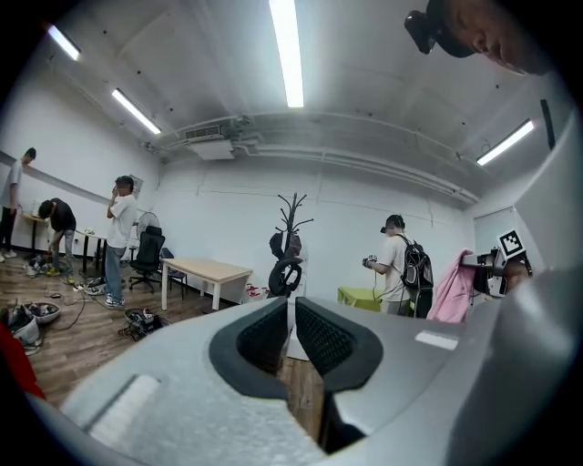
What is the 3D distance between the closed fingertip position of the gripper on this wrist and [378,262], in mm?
1373

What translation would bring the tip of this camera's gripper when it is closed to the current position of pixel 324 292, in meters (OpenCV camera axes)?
(0.564, 1.000, 2.073)

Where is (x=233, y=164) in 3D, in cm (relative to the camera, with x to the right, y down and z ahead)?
(-132.5, -154.1, 287.4)

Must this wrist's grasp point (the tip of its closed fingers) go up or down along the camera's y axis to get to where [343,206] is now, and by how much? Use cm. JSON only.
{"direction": "up", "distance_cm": 50.9}

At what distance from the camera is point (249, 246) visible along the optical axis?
2.486 metres

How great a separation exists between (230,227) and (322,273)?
191.6cm

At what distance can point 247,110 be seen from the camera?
1.961 m

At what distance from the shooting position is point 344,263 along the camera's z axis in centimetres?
224.6

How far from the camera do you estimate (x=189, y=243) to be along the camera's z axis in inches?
104.29

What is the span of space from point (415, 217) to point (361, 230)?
132.7cm

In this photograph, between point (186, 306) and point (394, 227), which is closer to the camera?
point (394, 227)

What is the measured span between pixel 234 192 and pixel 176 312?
241.4 centimetres

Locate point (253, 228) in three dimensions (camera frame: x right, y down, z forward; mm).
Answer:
(-701, -34, 2537)

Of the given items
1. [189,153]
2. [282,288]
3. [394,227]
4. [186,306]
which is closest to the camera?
[282,288]

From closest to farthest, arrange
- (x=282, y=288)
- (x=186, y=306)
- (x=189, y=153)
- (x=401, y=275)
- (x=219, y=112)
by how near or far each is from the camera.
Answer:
(x=282, y=288) → (x=401, y=275) → (x=186, y=306) → (x=219, y=112) → (x=189, y=153)

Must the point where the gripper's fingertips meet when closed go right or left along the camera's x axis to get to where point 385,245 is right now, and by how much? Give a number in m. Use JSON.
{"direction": "right", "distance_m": 0.892}

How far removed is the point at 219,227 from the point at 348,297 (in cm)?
257.8

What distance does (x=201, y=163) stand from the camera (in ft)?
9.922

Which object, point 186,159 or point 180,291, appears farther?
point 186,159

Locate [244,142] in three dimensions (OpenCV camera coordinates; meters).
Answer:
(-0.848, -1.620, 2.200)

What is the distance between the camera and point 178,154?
3.043m

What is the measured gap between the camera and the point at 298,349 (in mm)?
1243

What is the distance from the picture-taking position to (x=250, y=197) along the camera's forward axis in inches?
104.88

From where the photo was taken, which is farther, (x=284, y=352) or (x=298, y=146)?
(x=298, y=146)

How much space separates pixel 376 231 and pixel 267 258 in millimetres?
2057

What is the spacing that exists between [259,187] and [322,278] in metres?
2.106

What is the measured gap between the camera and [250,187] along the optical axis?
2.703 m
